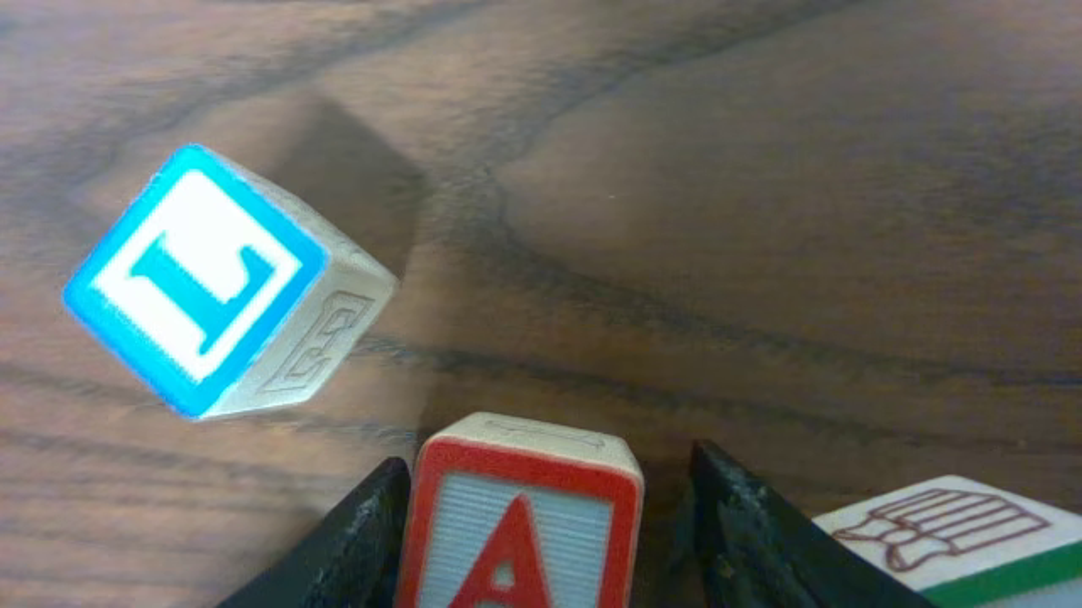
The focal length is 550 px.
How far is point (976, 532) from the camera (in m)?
0.073
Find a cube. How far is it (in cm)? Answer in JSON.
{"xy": [227, 293], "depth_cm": 7.7}
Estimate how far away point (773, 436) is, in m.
0.097
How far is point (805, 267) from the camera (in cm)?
10.0
